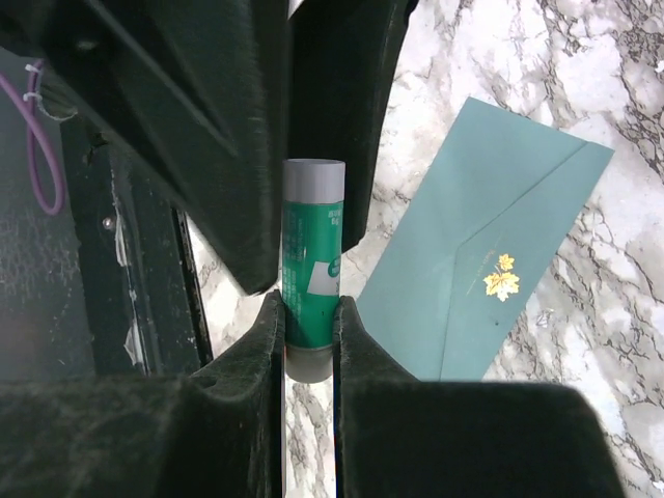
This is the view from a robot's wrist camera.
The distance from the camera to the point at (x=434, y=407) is 3.2 centimetres.
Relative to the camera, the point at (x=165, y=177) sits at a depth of 10.2 centimetres.
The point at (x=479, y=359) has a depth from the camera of 29.6 centimetres.
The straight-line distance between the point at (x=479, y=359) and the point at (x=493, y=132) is 17.1 centimetres.
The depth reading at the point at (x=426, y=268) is 31.5 centimetres.
